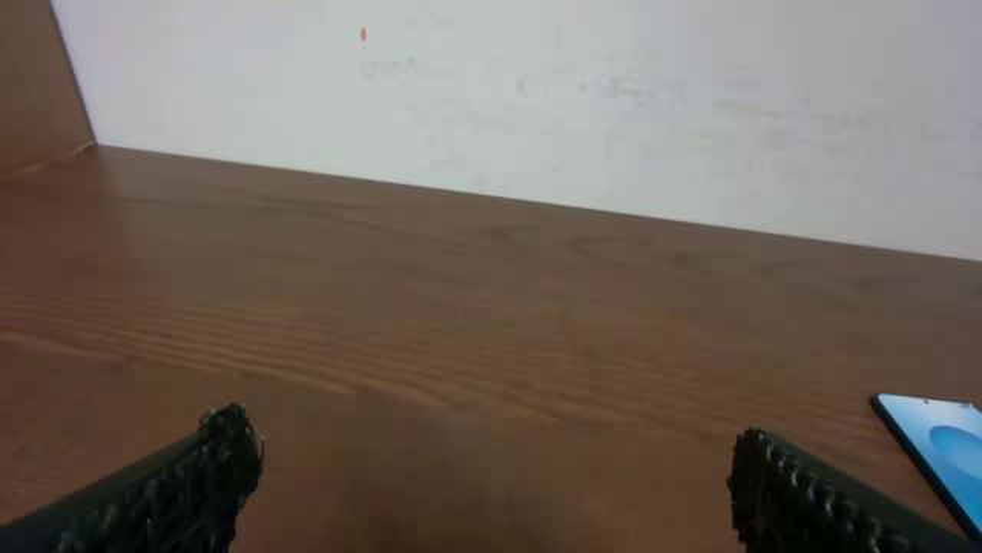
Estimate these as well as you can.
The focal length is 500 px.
(1) Side offset from my fingertips to the phone in meters?
Solution: right 0.303 m
(2) Work out how far the phone is from the camera's viewpoint. (Unit: meters)
Solution: 0.338 m
